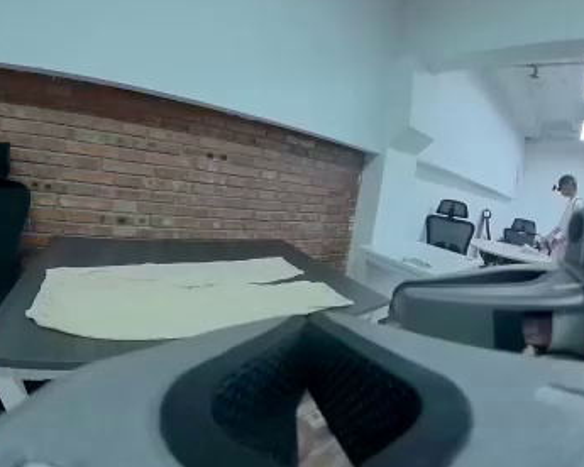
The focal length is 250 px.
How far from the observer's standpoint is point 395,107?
1536 millimetres

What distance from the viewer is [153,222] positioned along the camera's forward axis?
114.6 cm

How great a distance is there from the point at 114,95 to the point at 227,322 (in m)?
1.04

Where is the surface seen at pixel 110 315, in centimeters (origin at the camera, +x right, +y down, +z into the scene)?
(-44.6, 21.6, 56.6)

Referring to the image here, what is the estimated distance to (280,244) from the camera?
1.48 meters

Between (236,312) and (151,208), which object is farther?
(151,208)

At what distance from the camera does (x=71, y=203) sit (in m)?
0.93

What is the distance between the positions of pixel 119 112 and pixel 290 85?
0.84 m

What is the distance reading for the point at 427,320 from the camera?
0.12m

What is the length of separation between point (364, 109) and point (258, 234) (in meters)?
1.06

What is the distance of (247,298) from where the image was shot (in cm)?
81.1

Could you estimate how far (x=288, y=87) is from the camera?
3.876 ft

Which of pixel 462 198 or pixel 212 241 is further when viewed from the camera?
pixel 462 198

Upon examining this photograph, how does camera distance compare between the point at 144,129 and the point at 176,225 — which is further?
the point at 176,225

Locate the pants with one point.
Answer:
(173, 298)

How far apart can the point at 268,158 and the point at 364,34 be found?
108.8 cm

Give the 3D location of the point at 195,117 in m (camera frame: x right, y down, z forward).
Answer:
(-0.473, -0.545, 1.111)

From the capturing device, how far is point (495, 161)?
3.16 m
